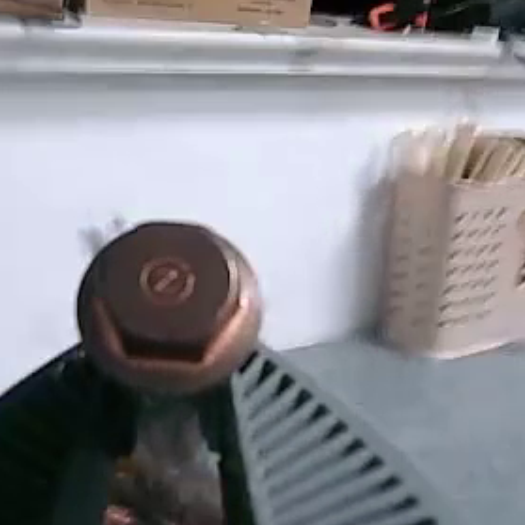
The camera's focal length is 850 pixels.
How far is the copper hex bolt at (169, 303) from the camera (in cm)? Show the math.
True span ~ 2.3 cm
Edges: (169, 222), (169, 392)
Span in the image = 392 - 222 = 170 px
Depth = focal length * true span / span in the image = 850 * 2.3 / 170 = 11.5 cm
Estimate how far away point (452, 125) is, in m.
0.765
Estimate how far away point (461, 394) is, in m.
0.661
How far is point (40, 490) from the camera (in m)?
0.096
